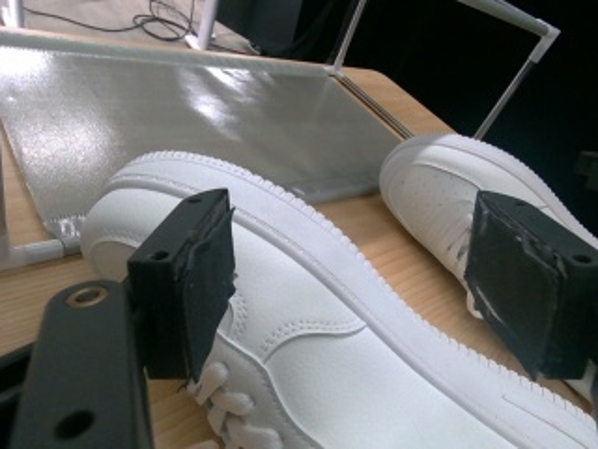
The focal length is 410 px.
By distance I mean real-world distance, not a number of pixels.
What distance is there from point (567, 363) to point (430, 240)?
284 millimetres

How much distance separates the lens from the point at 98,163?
308mm

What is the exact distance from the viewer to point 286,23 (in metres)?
1.877

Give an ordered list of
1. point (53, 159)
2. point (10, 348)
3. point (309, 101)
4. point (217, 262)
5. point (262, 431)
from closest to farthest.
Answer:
point (217, 262) < point (262, 431) < point (10, 348) < point (53, 159) < point (309, 101)

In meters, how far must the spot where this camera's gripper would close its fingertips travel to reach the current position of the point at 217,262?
0.040

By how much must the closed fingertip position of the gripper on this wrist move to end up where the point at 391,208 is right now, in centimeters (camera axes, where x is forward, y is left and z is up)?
(26.7, -7.0, 1.7)

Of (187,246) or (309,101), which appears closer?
(187,246)

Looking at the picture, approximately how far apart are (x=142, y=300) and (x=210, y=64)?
477 mm

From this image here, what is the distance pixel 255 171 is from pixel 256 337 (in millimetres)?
228

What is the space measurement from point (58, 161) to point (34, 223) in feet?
0.202

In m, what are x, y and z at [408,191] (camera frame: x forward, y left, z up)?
(0.353, -0.097, 0.029)

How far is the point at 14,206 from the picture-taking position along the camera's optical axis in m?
0.257

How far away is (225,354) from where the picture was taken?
0.165 metres

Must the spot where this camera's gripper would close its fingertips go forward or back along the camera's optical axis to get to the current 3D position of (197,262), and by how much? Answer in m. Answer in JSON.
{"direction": "back", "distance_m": 0.030}

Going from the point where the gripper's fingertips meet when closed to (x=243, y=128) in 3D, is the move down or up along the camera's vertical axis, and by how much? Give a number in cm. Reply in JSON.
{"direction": "up", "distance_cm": 10.0}

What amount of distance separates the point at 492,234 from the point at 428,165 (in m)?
0.263

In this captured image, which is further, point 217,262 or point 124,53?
point 124,53

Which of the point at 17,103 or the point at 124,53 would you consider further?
the point at 124,53

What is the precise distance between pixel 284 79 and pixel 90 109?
0.271 metres

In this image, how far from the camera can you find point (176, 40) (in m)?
2.060

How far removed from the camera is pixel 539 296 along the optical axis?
2.97 inches

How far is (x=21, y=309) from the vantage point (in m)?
0.215

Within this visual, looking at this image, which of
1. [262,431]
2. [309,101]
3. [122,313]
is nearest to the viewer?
[122,313]

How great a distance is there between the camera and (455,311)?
33.2cm

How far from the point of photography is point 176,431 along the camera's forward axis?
0.198 m

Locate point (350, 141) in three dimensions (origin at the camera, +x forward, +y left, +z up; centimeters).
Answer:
(48.8, -6.3, 10.0)

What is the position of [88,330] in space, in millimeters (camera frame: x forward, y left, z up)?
(65, 33, -17)
